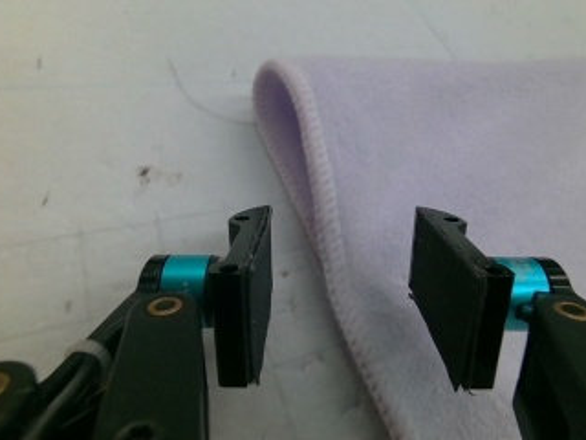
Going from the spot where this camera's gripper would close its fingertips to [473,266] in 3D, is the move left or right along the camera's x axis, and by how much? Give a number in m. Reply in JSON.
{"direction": "right", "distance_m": 0.020}

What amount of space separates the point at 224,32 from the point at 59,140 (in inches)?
3.36

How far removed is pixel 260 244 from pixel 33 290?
0.059 m

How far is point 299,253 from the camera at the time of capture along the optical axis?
4.68 inches

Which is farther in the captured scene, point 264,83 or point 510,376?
point 264,83

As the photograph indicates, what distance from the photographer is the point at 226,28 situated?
0.172 m

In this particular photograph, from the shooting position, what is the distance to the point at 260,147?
13.9 centimetres

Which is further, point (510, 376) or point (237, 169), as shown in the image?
point (237, 169)

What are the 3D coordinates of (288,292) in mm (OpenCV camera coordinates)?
(-1, 20, 113)

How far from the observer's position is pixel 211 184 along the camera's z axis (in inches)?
4.96

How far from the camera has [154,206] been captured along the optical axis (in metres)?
0.117

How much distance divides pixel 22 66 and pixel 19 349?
0.095 metres

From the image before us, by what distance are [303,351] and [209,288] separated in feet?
0.133

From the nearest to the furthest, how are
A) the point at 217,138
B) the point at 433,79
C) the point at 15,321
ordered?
the point at 15,321 → the point at 217,138 → the point at 433,79

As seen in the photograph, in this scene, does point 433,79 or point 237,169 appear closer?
point 237,169

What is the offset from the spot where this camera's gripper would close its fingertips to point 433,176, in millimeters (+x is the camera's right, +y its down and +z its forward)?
(39, -23, 31)

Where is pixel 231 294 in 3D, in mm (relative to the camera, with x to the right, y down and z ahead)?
(-11, 13, 70)

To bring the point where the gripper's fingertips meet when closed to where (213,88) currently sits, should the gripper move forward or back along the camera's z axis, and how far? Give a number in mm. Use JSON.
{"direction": "forward", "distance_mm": 37}

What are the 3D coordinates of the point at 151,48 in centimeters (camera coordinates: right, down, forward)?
(-5.4, -6.6, 15.3)

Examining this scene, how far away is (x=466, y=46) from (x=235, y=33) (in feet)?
0.432

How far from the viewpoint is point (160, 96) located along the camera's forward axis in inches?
5.56

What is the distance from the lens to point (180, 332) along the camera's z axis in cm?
6.2

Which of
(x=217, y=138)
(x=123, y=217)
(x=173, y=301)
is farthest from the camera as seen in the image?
(x=217, y=138)

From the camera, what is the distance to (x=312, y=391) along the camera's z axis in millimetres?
99

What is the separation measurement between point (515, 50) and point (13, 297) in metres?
0.269

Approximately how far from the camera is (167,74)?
148 millimetres

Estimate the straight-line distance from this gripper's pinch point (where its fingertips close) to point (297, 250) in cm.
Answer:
1.4
